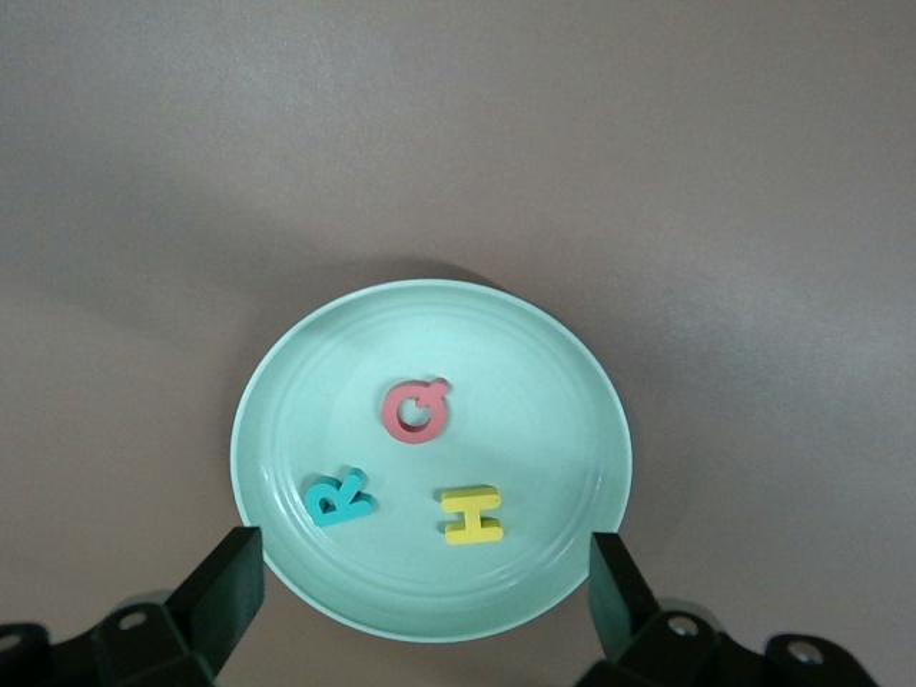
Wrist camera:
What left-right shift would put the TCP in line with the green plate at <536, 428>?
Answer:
right: 4.9 cm
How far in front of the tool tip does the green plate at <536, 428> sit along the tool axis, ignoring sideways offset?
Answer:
~13.1 cm
